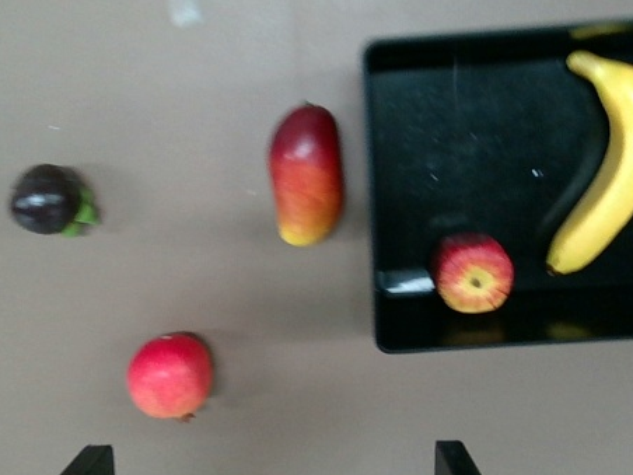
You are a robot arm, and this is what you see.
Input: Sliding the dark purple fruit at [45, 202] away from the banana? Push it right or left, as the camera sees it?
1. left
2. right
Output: 1.
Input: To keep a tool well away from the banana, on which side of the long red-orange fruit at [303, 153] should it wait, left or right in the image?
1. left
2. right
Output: 1.
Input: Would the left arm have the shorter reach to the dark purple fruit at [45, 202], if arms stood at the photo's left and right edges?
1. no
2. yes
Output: 2.
